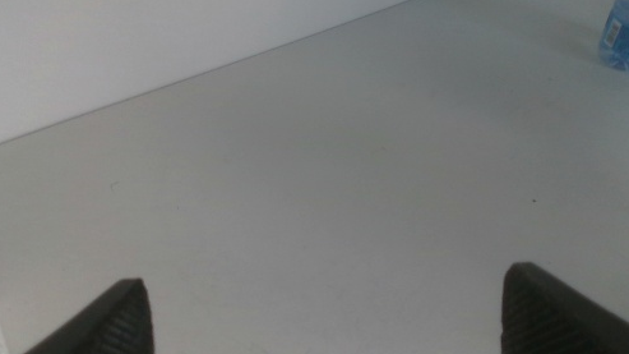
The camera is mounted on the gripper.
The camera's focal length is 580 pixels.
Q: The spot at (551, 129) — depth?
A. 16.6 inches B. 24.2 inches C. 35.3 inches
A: B. 24.2 inches
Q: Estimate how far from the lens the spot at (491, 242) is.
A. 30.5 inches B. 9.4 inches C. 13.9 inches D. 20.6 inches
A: D. 20.6 inches
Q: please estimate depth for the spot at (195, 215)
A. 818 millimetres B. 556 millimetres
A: B. 556 millimetres
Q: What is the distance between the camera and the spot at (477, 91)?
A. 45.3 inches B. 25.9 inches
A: B. 25.9 inches
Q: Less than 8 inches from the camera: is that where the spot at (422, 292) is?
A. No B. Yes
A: A. No
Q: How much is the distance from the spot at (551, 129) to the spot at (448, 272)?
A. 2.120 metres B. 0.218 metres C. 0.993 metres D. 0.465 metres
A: B. 0.218 metres
